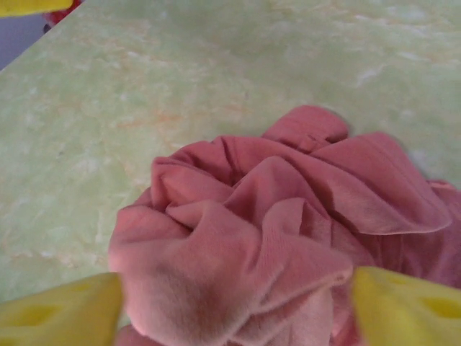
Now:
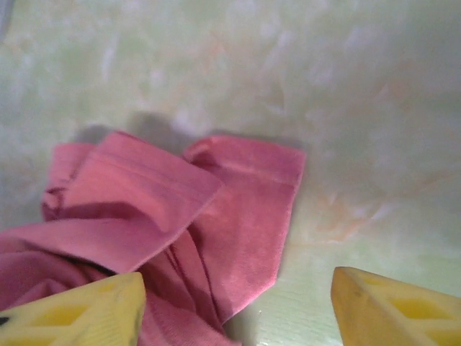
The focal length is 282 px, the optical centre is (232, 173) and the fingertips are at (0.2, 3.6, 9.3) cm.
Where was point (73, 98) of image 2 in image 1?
[319, 80]
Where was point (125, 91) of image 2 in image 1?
[373, 106]
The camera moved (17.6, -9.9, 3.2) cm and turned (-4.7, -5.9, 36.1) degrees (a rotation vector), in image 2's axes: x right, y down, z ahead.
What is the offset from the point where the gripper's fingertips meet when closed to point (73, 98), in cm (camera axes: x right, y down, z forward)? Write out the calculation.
Same point in image 1: (319, 80)
Lens distortion: small
With the camera's turn undone = (319, 80) rotated by (4.7, 5.9, -36.1) degrees = (269, 7)
Shift in x = 269 - 73 = 196 px
Pixels from centre = 269 - 232 = 37 px
Depth = (focal length · move right - pixels from centre · move ahead) / shift = (282 · 17.6 - 37 · 3.2) / 196 = (4963.2 - 118.4) / 196 = 4844.8 / 196 = 24.7 cm
Right of the camera ≈ -14.1 cm
Down from the camera ≈ -6.7 cm
Offset = (right, down, depth) - fingertips = (-14.1, -6.7, 24.7) - (0.2, 3.6, 9.3) = (-14.3, -10.3, 15.4) cm
Between the fingers? no
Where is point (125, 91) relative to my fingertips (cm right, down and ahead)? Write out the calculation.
Same point in image 1: (373, 106)
Lens distortion: small
With the camera's turn undone = (373, 106) rotated by (4.7, 5.9, -36.1) degrees = (334, -8)
Shift in x = 334 - 125 = 209 px
Pixels from centre = 334 - 232 = 102 px
Depth = (focal length · move right - pixels from centre · move ahead) / shift = (282 · 17.6 - 102 · 3.2) / 209 = (4963.2 - 326.4) / 209 = 4636.8 / 209 = 22.2 cm
Right of the camera = (x - centre x) · depth / focal length = (125 - 232) · 22.2 / 282 = -8.4 cm
Down from the camera = (y - centre y) · depth / focal length = (91 - 173) · 22.2 / 282 = -6.5 cm
Offset = (right, down, depth) - fingertips = (-8.4, -6.5, 22.2) - (0.2, 3.6, 9.3) = (-8.6, -10.1, 12.9) cm
Between the fingers? no
